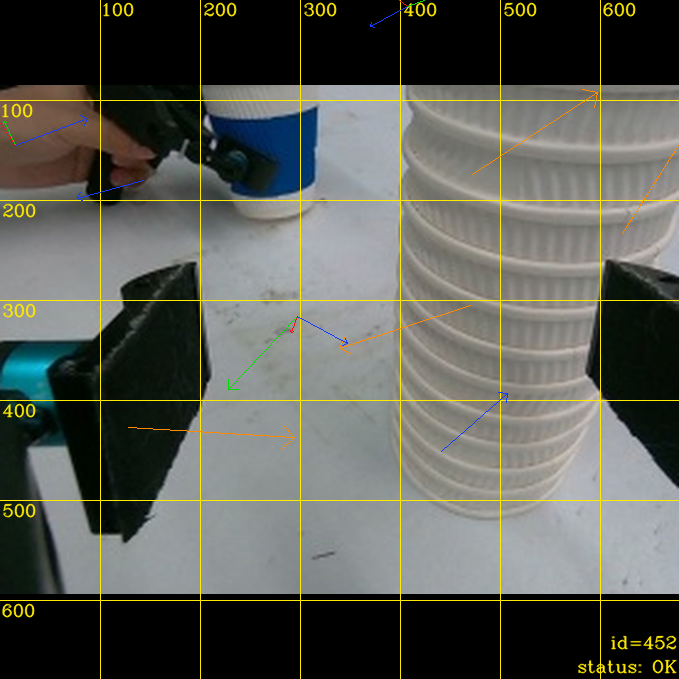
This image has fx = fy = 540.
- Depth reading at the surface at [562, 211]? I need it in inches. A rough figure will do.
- ~5 inches
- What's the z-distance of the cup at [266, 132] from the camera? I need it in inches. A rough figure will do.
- ~13 inches
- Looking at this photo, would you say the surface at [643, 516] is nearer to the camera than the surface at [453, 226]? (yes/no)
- no
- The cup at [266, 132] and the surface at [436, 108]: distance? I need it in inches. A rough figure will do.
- ~9 inches
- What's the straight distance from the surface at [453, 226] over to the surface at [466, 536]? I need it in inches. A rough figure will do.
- ~5 inches
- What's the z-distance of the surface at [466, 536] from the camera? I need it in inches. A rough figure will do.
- ~8 inches
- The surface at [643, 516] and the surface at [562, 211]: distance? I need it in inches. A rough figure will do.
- ~6 inches
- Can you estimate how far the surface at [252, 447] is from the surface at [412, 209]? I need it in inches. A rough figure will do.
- ~5 inches
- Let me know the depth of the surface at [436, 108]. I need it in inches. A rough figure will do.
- ~5 inches
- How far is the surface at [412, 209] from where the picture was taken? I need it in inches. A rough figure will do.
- ~6 inches
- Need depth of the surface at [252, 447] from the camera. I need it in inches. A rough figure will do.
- ~9 inches
